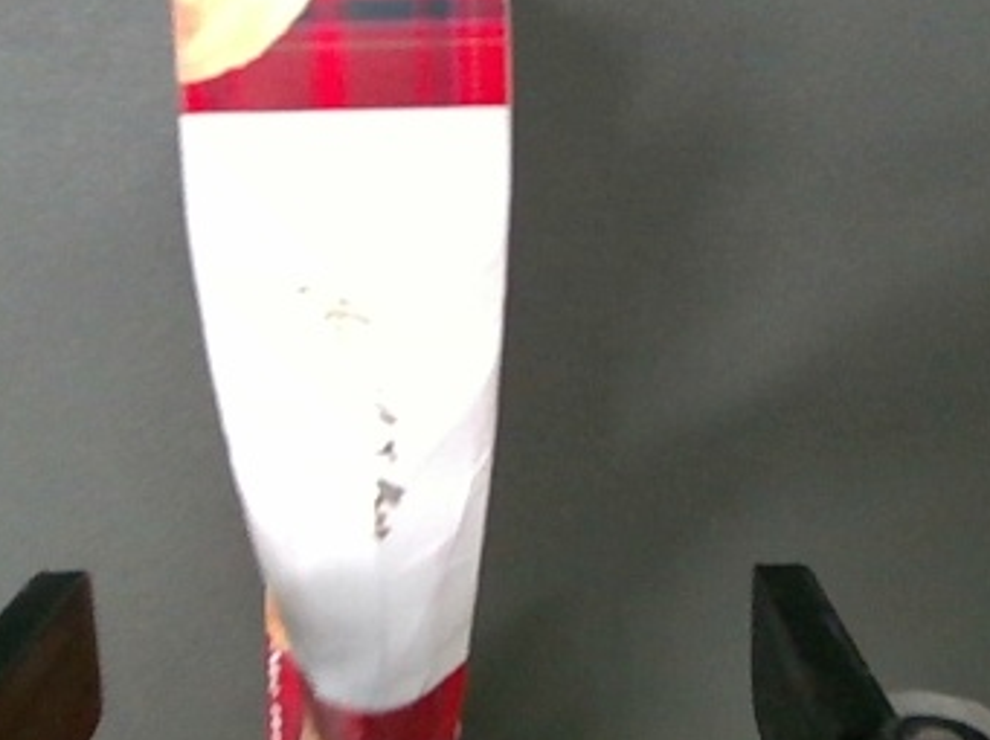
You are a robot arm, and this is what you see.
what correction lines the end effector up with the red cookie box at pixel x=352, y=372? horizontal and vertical 0.004 meters to the left / 0.041 meters up
